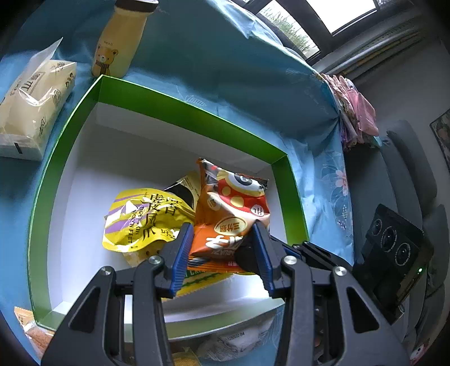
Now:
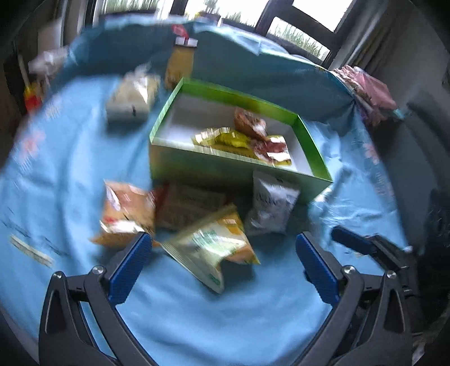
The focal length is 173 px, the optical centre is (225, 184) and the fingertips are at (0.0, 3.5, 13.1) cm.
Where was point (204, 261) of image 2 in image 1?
out of view
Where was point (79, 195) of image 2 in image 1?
out of view
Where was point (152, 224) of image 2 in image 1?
out of view
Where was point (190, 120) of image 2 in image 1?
[111, 157]
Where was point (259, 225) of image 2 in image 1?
[219, 360]
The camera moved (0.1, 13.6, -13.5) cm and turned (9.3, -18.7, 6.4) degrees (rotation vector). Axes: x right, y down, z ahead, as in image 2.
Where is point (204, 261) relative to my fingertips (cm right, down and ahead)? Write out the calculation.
Same point in image 1: out of view, so can't triangulate
Depth by eye ~ 16.3 cm
Right of the camera ~ -2.2 cm
Down from the camera ~ 7.8 cm
Offset = (right, down, depth) - fingertips = (-2.2, 7.8, 16.3) - (0.0, 3.5, 13.1) = (-2.2, 4.3, 3.2) cm
Between the fingers? no
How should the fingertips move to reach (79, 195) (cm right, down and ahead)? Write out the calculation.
Same point in image 1: out of view, so can't triangulate
Depth by eye ~ 16.6 cm
Right of the camera ~ -19.3 cm
Down from the camera ~ 1.5 cm
Offset = (right, down, depth) - fingertips = (-19.3, 1.5, 16.6) - (0.0, 3.5, 13.1) = (-19.3, -2.0, 3.5) cm
Between the fingers? no
